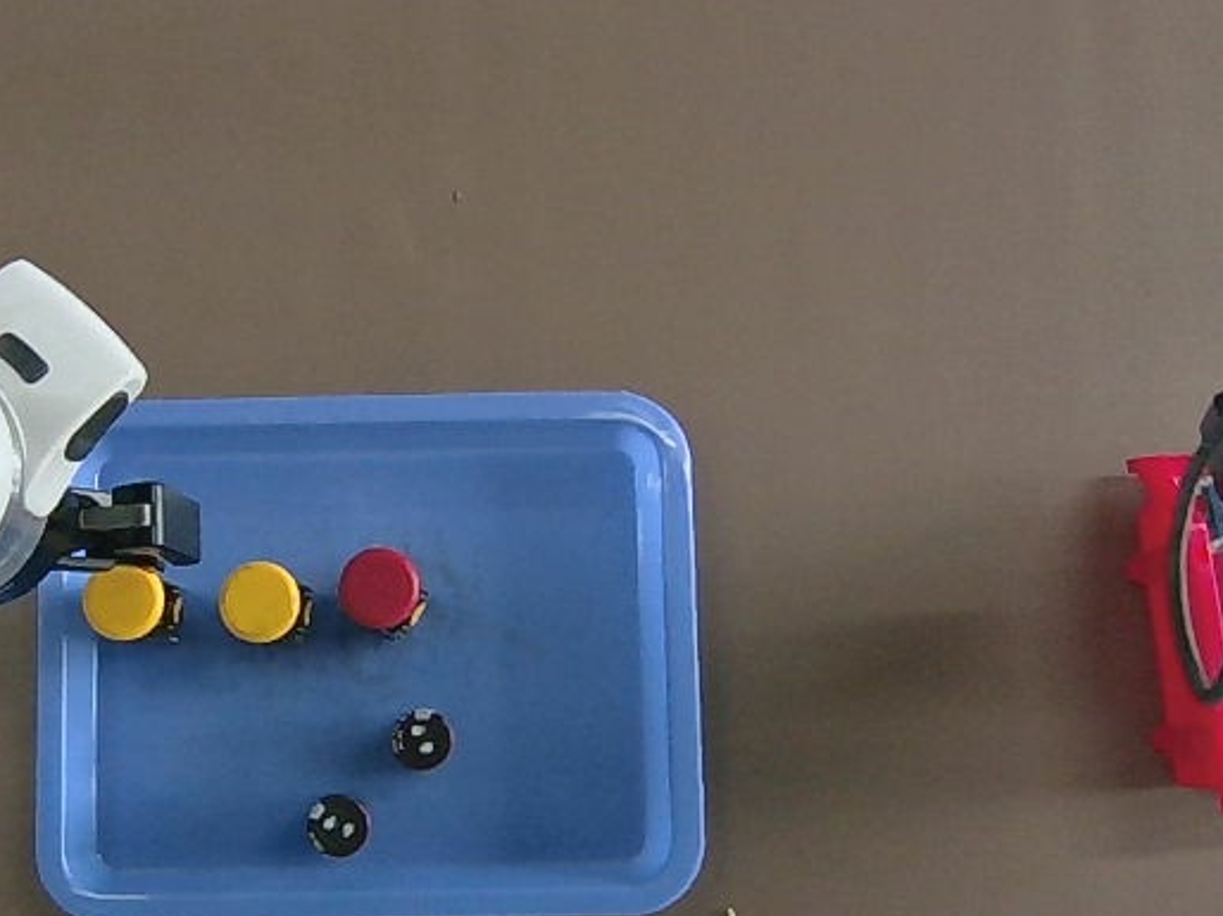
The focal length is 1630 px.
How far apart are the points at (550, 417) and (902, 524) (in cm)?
19.4
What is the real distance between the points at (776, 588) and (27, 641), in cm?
39.0
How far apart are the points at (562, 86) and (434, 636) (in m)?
0.307
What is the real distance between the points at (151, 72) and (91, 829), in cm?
40.6
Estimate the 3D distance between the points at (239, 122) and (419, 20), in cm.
11.4
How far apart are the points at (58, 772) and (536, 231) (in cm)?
37.8
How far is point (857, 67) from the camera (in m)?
0.885
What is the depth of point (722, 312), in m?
0.876
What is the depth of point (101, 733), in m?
0.842
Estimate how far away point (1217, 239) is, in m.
0.877
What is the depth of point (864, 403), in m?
0.872
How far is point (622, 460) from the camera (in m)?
0.853
